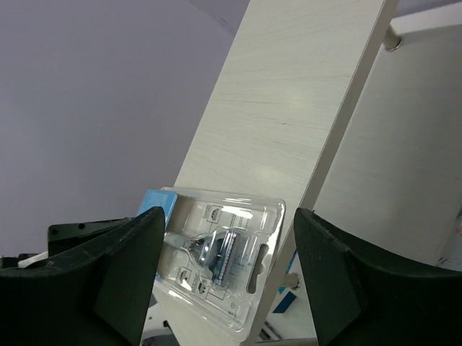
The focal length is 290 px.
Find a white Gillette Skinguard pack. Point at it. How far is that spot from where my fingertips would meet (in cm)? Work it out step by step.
Where the fingertips would meet: pixel (223, 207), depth ~ 14.9 cm
White Gillette Skinguard pack: pixel (221, 236), depth ~ 24.1 cm
Forward = object depth - fingertip depth = 24.1 - 14.9 = 9.2 cm
Right of the fingertips ~ -0.3 cm
Down from the fingertips ~ 3.6 cm
Total distance = sqrt(forward**2 + right**2 + down**2) = sqrt(9.2**2 + (-0.3)**2 + 3.6**2) = 9.9 cm
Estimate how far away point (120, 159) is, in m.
0.803
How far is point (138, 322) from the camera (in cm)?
10.8
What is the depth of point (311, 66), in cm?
23.3
